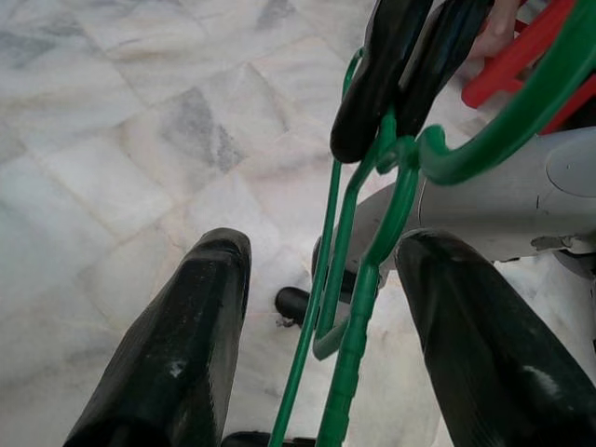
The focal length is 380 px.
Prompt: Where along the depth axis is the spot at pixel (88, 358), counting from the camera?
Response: 68.7 centimeters

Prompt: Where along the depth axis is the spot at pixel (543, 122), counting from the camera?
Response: 6.3 centimeters

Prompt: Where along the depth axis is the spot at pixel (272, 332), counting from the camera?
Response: 77.1 centimeters

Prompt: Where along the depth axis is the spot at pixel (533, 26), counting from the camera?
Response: 102.5 centimeters

